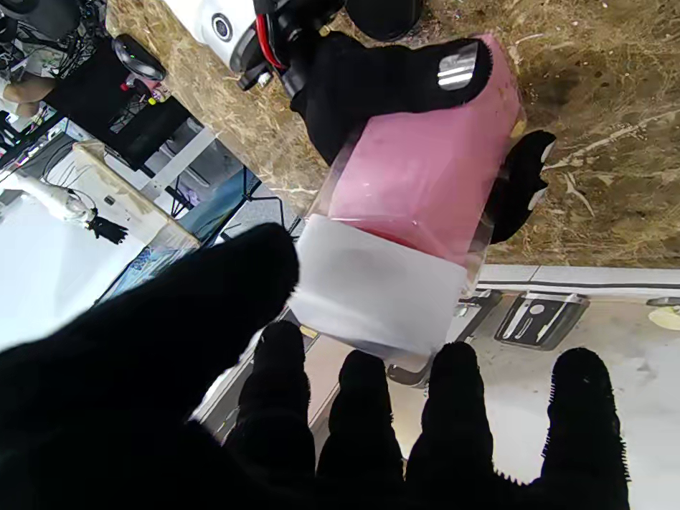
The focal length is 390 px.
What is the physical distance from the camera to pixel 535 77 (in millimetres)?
369

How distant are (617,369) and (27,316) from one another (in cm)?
373.6

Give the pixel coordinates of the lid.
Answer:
(380, 283)

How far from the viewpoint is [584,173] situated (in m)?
0.426

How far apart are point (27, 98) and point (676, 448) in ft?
10.073

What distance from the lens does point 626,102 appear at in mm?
345

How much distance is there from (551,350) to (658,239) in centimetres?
17.8

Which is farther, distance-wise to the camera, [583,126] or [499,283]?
[499,283]

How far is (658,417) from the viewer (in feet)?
1.195

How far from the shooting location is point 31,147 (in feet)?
7.349

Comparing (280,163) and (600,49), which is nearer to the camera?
(600,49)

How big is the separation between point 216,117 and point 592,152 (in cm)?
61.7

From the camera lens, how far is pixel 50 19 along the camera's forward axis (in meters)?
1.500

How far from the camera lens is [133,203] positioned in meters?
2.199

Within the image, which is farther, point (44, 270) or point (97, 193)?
point (44, 270)

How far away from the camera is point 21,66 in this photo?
226.1 centimetres

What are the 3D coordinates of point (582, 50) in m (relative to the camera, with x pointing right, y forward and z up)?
(0.205, 0.329, 0.172)

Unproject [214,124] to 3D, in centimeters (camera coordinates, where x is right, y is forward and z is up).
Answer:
(-24.3, 76.6, 25.3)
